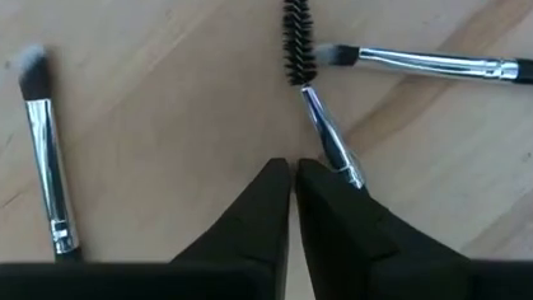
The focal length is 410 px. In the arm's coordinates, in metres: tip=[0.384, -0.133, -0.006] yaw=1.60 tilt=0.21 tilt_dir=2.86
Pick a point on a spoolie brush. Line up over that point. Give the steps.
Spoolie brush: pixel (299, 33)
Where the gripper would land: (288, 171)
Error right in the picture ~ 0.002 m
Error up in the picture ~ 0.036 m
Picture right, in the arm's axes = (cos(yaw), sin(yaw)) = (cos(1.60), sin(1.60)) = (-0.029, 1.000)
Picture up, in the arm's axes = (-sin(yaw), cos(yaw)) = (-1.000, -0.029)
Move = error right * picture right + error up * picture up = 0.002 * (-0.029, 1.000) + 0.036 * (-1.000, -0.029) = (-0.036, 0.001) m
New position = tip + move = (0.384, -0.133) + (-0.036, 0.001) = (0.348, -0.132) m
Length of the move = sqrt((-0.036)**2 + 0.001**2) = 0.036 m
Lined up to begin with (within 0.02 m)? 0.036 >= 0.02, so no
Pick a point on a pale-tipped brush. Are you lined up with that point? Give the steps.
Pale-tipped brush: pixel (43, 148)
Where the gripper would land: (288, 171)
Error right in the picture ~ -0.064 m
Error up in the picture ~ 0.008 m
Picture right, in the arm's axes = (cos(yaw), sin(yaw)) = (cos(1.60), sin(1.60)) = (-0.029, 1.000)
Picture up, in the arm's axes = (-sin(yaw), cos(yaw)) = (-1.000, -0.029)
Move = error right * picture right + error up * picture up = -0.064 * (-0.029, 1.000) + 0.008 * (-1.000, -0.029) = (-0.006, -0.064) m
New position = tip + move = (0.384, -0.133) + (-0.006, -0.064) = (0.378, -0.197) m
Length of the move = sqrt((-0.006)**2 + (-0.064)**2) = 0.064 m
Lined up (within 0.02 m)? 0.064 >= 0.02, so no
